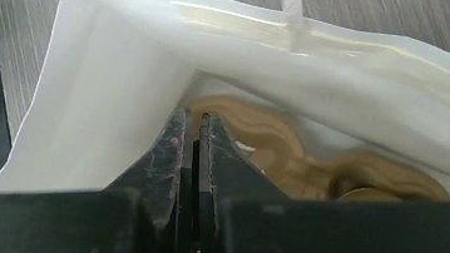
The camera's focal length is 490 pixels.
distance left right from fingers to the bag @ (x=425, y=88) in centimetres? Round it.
right 8

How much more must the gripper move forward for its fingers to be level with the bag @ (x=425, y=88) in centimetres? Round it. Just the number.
2

